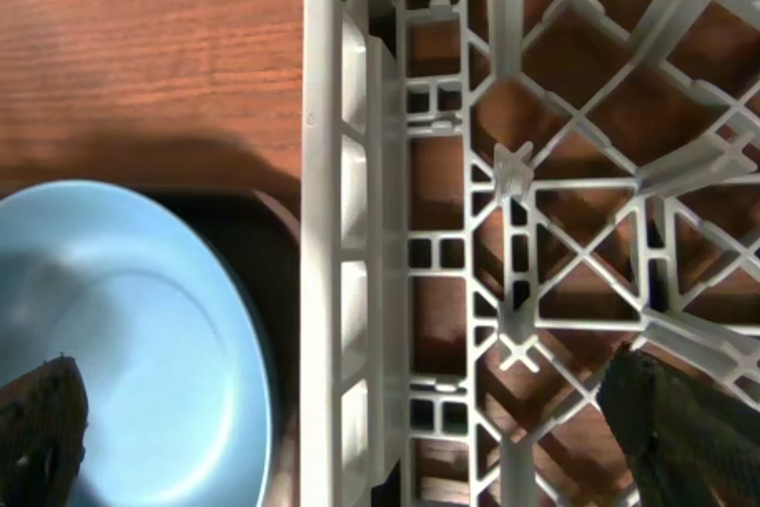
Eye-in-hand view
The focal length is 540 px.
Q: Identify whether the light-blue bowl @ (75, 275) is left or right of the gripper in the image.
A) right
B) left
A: B) left
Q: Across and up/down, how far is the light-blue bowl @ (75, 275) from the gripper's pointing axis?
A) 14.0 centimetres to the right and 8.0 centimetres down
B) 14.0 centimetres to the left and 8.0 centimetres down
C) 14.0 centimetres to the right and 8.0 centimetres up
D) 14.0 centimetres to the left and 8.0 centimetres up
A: B) 14.0 centimetres to the left and 8.0 centimetres down
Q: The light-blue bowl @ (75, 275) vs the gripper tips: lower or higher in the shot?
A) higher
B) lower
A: A) higher
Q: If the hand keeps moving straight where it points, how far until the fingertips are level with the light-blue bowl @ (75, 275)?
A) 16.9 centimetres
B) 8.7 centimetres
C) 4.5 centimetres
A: A) 16.9 centimetres
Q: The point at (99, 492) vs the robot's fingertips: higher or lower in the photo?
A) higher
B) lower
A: B) lower
